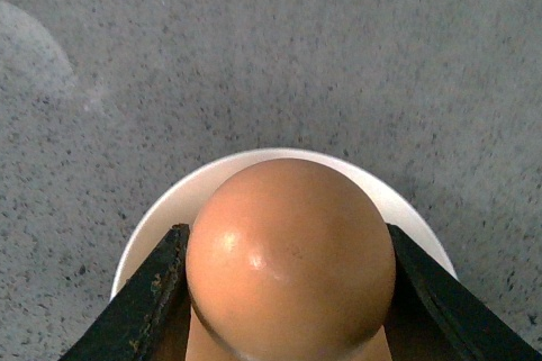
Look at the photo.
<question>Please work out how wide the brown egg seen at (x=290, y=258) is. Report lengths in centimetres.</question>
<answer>That'd be about 4 cm.</answer>
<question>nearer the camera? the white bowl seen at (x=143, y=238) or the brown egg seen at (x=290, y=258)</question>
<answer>the brown egg</answer>
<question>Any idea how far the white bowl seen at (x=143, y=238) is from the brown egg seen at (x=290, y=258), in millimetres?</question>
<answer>They're about 100 mm apart.</answer>
